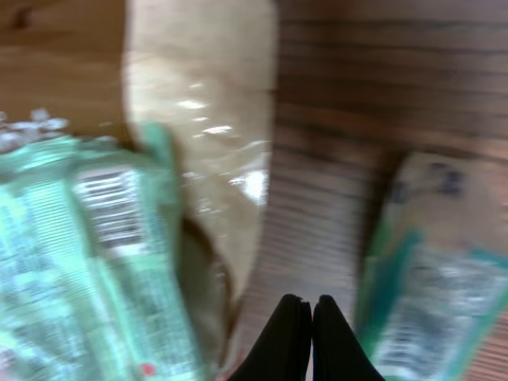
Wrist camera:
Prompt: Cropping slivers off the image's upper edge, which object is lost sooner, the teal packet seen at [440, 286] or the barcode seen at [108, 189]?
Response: the barcode

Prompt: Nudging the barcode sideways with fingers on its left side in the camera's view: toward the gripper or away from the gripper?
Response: toward the gripper

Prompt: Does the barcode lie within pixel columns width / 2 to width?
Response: no

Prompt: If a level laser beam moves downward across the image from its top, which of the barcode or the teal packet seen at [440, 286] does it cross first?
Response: the barcode

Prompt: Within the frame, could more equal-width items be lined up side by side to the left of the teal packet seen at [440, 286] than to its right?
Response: yes

